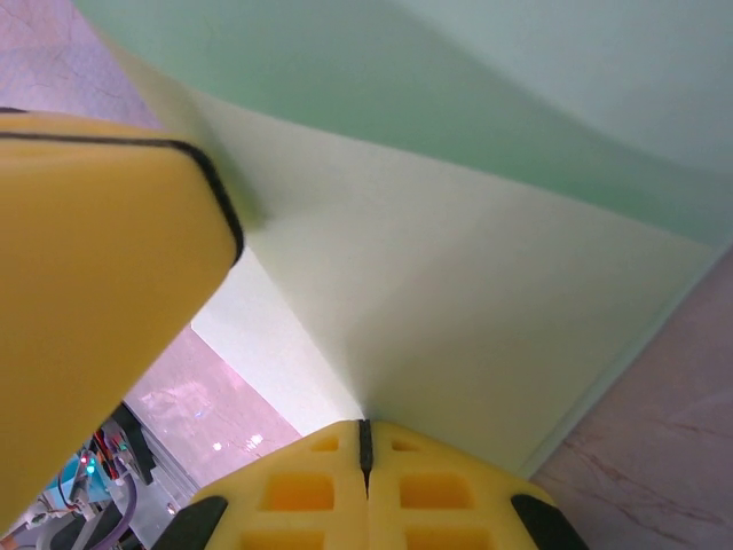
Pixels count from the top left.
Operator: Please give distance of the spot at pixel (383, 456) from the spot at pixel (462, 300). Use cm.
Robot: 3.0
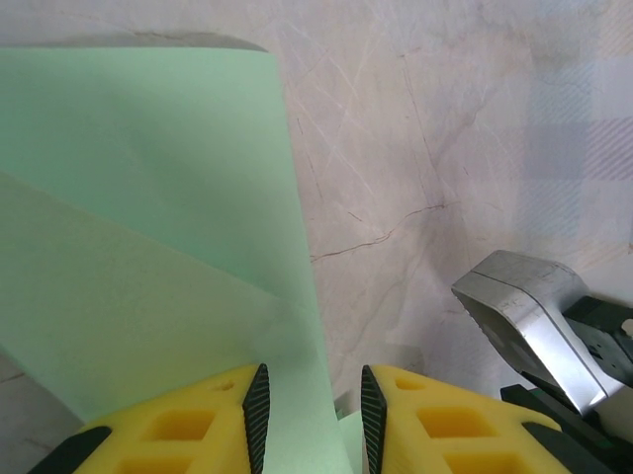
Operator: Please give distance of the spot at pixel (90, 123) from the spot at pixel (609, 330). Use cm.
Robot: 11.9
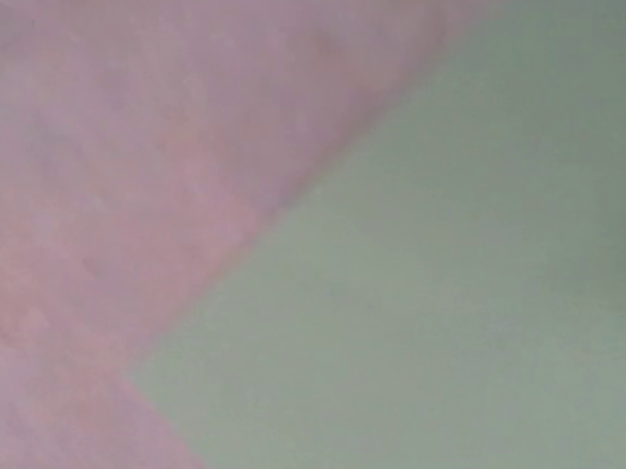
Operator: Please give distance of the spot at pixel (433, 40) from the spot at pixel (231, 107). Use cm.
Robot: 3.7
